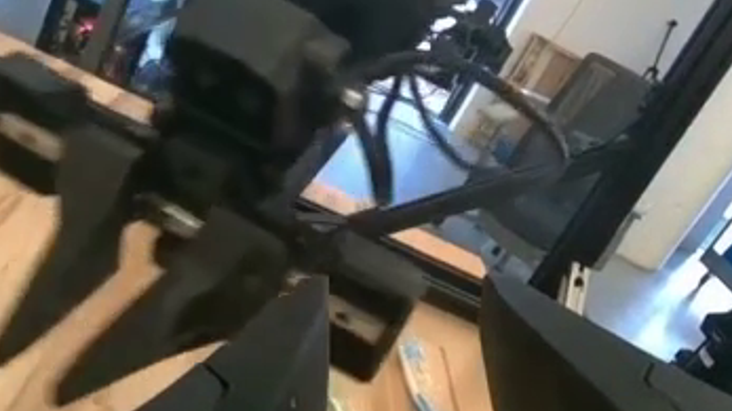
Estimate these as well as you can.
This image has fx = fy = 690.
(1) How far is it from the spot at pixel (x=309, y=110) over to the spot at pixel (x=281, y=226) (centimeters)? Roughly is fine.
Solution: 4 cm.
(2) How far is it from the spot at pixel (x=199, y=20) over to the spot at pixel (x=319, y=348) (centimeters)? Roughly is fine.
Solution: 16 cm.
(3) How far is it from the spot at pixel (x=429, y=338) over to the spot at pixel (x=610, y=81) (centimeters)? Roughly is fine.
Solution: 255 cm.
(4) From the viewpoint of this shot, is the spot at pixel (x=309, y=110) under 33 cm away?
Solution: Yes.
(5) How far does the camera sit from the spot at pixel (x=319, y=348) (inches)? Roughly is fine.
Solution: 3 in.
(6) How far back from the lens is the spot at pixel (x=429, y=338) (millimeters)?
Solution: 639 mm.
